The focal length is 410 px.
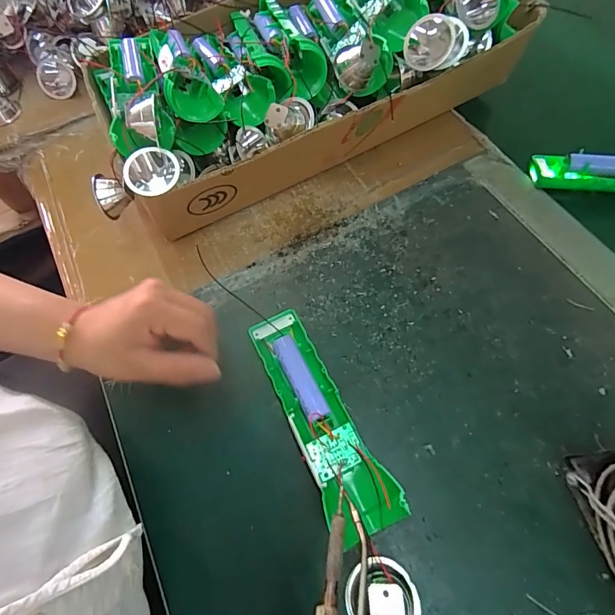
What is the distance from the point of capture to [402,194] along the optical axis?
0.394 meters

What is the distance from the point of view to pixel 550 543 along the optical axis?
295 millimetres

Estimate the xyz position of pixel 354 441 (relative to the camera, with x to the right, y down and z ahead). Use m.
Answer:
(0.030, 0.090, 0.300)

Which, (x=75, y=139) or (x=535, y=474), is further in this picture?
(x=75, y=139)

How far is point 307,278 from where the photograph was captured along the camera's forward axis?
0.373 metres

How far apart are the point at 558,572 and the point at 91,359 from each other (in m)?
0.328

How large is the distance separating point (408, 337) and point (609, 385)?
138mm

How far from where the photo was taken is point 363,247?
0.381 metres

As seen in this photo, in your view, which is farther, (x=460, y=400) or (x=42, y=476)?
(x=460, y=400)

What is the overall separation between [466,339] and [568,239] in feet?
0.430

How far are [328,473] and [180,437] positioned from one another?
0.121m

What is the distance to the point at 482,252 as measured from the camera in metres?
0.373

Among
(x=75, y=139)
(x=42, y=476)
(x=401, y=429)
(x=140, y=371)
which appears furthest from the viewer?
(x=75, y=139)

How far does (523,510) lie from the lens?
30.3 centimetres

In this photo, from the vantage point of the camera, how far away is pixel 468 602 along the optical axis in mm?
289

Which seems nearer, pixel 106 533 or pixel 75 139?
pixel 106 533

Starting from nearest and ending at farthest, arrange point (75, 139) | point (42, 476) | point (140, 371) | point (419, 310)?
point (42, 476) → point (140, 371) → point (419, 310) → point (75, 139)

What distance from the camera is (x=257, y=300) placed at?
0.366 meters

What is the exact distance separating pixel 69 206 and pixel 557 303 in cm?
45.6

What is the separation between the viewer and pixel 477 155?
40.1 cm

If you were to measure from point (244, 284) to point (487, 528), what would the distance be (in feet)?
0.811

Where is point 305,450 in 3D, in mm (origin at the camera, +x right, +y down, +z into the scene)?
(-3, 96, 298)

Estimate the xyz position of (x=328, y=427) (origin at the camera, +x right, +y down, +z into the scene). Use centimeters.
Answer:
(1.2, 8.2, 30.2)
